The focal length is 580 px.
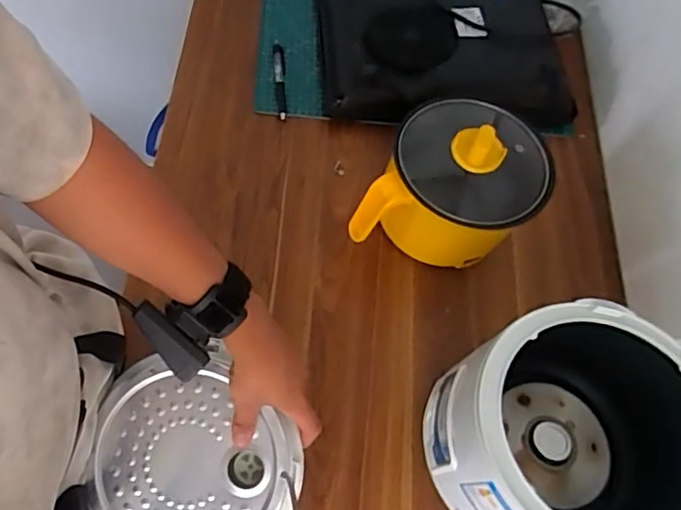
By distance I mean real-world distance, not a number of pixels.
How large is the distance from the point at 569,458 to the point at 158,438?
38.4 cm

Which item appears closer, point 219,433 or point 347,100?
point 219,433

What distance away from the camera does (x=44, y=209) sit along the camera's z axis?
36.9 centimetres

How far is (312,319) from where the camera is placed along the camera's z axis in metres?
0.694

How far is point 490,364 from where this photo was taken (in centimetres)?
51.5

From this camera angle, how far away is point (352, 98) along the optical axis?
0.804 meters

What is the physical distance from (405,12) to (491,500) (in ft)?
2.106

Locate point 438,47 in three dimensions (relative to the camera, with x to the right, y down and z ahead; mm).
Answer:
(128, -288, 841)

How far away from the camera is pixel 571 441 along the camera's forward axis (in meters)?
0.601

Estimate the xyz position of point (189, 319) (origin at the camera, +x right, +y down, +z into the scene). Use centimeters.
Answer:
(-11.8, 4.9, 43.6)

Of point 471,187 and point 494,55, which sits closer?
point 471,187

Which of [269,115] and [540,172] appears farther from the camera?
[269,115]

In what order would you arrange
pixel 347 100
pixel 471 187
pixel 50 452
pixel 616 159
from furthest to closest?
pixel 616 159 → pixel 347 100 → pixel 471 187 → pixel 50 452

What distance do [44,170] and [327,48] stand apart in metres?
0.613

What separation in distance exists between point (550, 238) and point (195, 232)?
539mm

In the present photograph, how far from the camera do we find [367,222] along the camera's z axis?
683 millimetres

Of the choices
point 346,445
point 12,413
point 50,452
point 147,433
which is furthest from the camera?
point 346,445

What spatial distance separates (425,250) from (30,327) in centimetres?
48.9

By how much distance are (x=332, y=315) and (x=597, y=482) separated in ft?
0.993

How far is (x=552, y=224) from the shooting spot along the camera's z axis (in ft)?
2.684

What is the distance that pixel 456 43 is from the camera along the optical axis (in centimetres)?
85.5

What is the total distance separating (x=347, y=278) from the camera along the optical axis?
2.371 feet

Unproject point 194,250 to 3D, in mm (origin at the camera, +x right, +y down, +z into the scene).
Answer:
(-108, -4, 412)
